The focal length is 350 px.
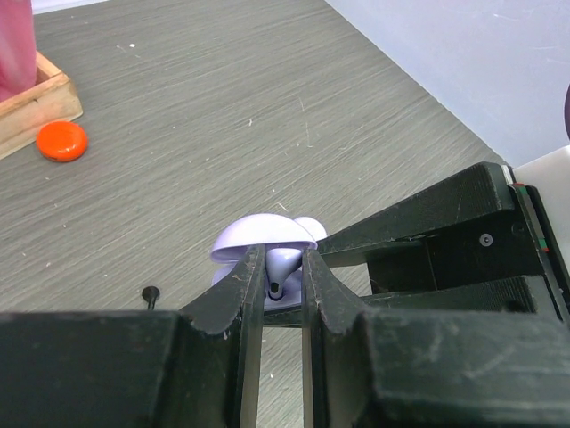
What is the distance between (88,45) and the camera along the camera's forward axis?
480 millimetres

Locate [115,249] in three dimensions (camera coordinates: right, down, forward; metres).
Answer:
(-0.173, 0.035, 0.354)

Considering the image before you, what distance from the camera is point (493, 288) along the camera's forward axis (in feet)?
0.434

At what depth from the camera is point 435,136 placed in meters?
0.560

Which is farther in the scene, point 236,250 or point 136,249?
point 136,249

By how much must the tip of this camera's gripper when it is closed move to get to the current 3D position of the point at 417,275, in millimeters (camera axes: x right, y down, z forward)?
(72, 15, 33)

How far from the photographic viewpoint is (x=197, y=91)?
1.595 feet

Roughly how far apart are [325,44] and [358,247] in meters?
0.549

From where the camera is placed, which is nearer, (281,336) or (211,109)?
(281,336)

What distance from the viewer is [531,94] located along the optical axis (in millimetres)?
534

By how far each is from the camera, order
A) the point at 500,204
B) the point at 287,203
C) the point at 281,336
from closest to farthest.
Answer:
the point at 500,204, the point at 281,336, the point at 287,203

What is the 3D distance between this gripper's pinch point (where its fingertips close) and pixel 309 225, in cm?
25.2

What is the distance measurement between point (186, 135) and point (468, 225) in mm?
374

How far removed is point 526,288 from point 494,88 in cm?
56.2

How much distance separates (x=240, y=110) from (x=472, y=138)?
38.9 centimetres

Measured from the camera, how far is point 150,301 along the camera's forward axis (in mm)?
332

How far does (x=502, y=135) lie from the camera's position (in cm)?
58.7

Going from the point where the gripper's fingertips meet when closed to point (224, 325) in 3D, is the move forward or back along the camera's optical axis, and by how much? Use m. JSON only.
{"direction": "back", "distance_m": 0.080}

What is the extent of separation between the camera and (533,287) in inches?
4.93

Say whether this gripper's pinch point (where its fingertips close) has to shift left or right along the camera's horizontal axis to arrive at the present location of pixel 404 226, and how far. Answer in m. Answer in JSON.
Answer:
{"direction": "right", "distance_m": 0.056}

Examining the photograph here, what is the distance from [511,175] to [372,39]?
60.5cm

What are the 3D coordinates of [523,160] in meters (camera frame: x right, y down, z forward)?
(0.402, -0.093, 0.583)

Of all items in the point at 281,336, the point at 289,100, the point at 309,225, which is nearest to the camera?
the point at 281,336

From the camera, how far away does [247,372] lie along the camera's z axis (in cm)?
7.5

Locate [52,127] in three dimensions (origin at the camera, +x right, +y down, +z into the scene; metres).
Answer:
(-0.258, -0.098, 0.382)

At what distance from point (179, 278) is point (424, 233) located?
269 mm

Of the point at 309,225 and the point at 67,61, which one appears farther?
the point at 67,61
